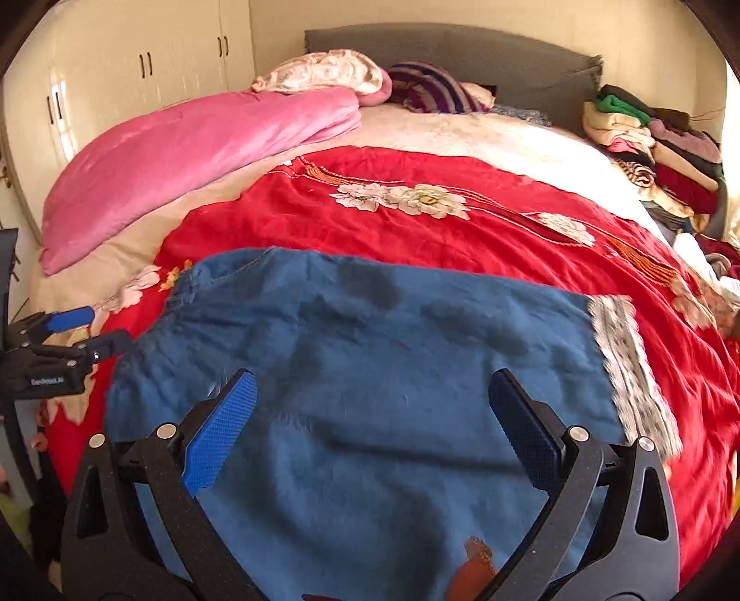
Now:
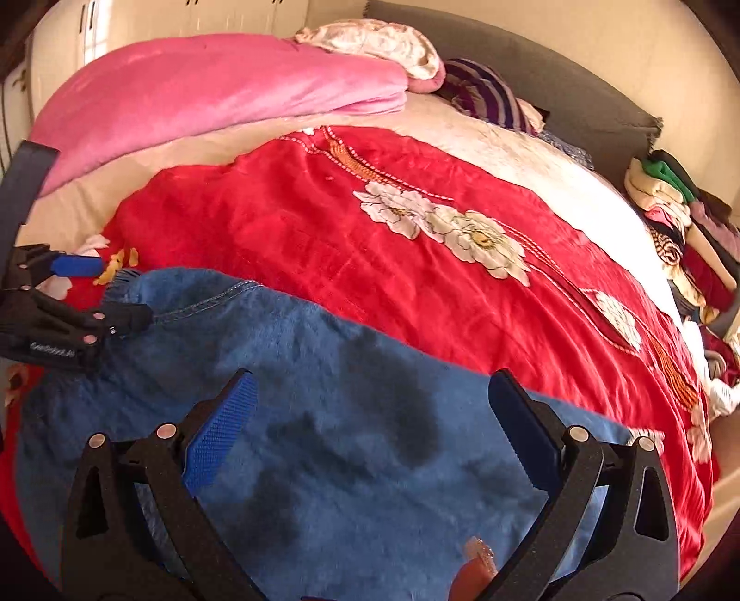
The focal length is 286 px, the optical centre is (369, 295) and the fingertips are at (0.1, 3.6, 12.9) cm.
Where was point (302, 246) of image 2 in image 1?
[302, 228]
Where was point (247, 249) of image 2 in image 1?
[268, 237]
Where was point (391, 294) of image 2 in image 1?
[361, 239]
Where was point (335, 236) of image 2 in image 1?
[321, 219]
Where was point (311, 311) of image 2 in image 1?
[313, 254]
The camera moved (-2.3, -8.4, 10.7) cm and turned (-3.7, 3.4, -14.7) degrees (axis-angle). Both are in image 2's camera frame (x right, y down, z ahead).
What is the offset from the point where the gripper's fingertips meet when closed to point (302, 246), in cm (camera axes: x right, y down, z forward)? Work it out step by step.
Match in image 1: (302, 228)
Lens distortion: too large to triangulate
Estimated depth ≈ 21.2 cm
Right of the camera ≈ -5.1 cm
Down from the camera ≈ -3.8 cm
Offset = (right, down, depth) − fingertips = (-5.1, -3.8, 21.2) − (0.1, 3.6, 12.9) = (-5.2, -7.4, 8.3) cm
Between the fingers? no
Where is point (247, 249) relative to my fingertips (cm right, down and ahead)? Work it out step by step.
Match in image 1: (268, 237)
Lens distortion: too large to triangulate
Estimated depth ≈ 19.6 cm
Right of the camera ≈ -9.0 cm
Down from the camera ≈ -3.4 cm
Offset = (right, down, depth) − fingertips = (-9.0, -3.4, 19.6) − (0.1, 3.6, 12.9) = (-9.1, -7.0, 6.7) cm
Between the fingers? no
